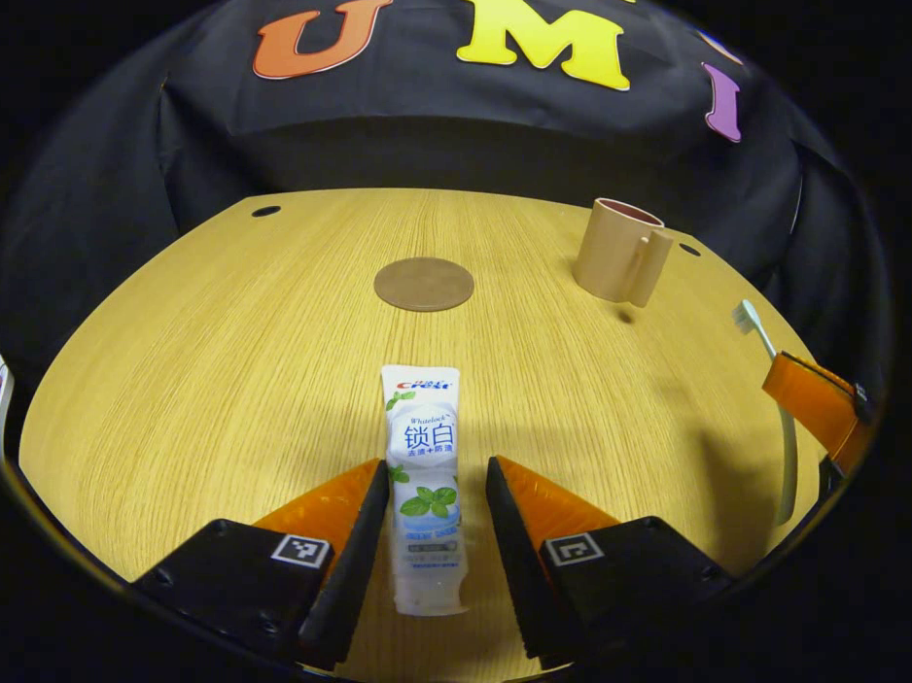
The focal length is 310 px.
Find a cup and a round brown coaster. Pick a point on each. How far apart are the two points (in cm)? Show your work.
Cup: at (623, 252), depth: about 23.5 cm
Round brown coaster: at (420, 283), depth: about 27.7 cm
Offset in the image plane: about 18.6 cm
Depth offset = 27.7 - 23.5 = 4.2 cm
Straight-line distance = sqrt(offset in the image plane^2 + depth offset^2) = sqrt(18.6^2 + 4.2^2) = 19.1 cm
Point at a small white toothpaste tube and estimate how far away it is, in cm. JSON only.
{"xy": [420, 388], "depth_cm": 17.8}
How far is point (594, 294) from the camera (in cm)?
28.6
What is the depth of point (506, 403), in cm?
18.8
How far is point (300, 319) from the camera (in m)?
0.234
